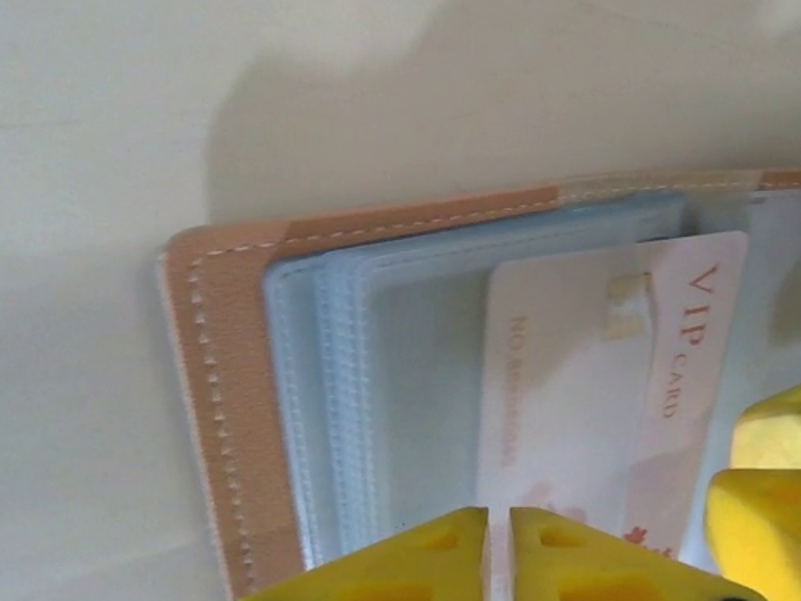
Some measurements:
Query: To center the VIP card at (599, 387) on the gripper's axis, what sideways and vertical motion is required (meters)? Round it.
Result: right by 0.02 and up by 0.01
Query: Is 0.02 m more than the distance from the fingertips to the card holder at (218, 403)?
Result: nope
